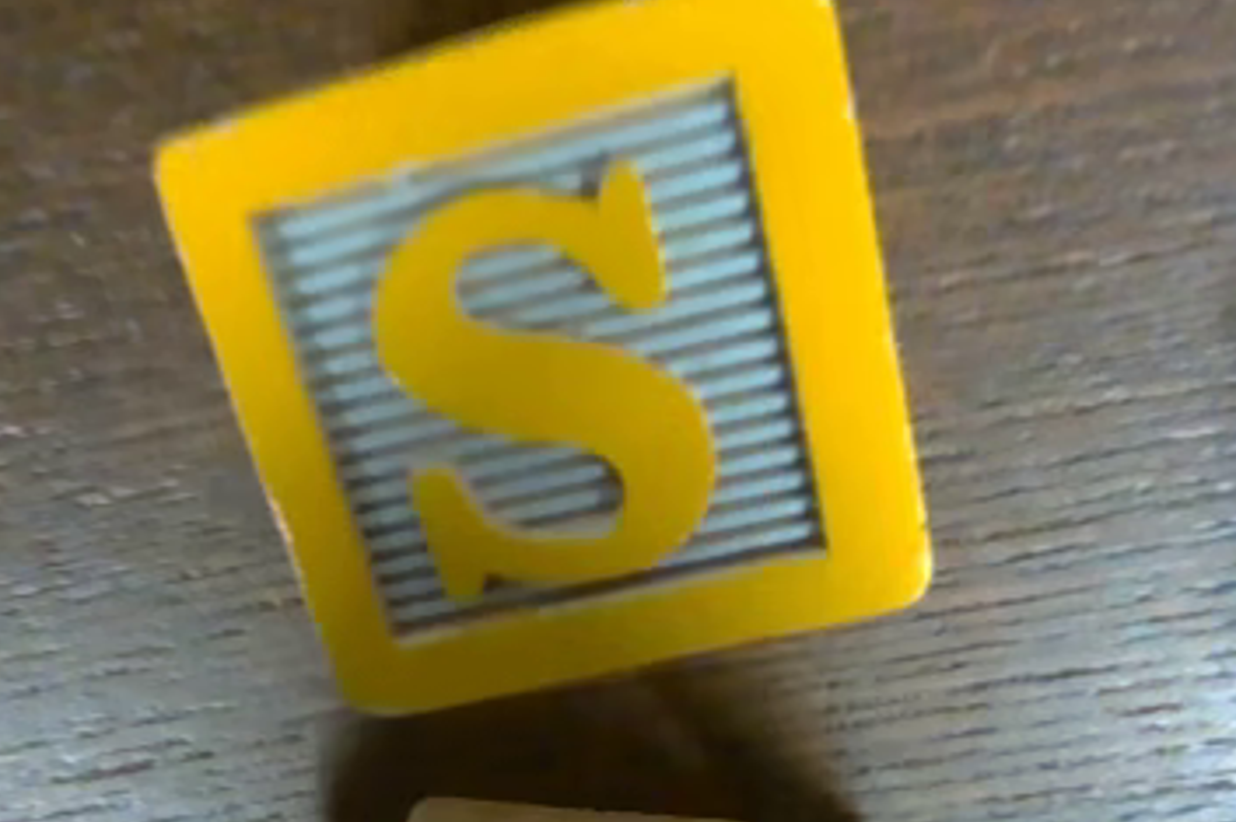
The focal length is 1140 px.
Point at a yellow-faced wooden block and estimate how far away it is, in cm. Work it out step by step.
Position in the image: (526, 239)
Edges: (242, 429), (881, 269)
Size in the image = √((881 − 242)² + (429 − 269)²) = 659 px
Physical size ≈ 3.2 cm
Depth = focal length × physical size ÷ size in the image = 1140 × 3.2 ÷ 659 = 5.5 cm
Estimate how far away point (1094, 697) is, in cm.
9.1
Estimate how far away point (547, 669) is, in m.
0.061
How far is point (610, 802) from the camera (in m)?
0.097
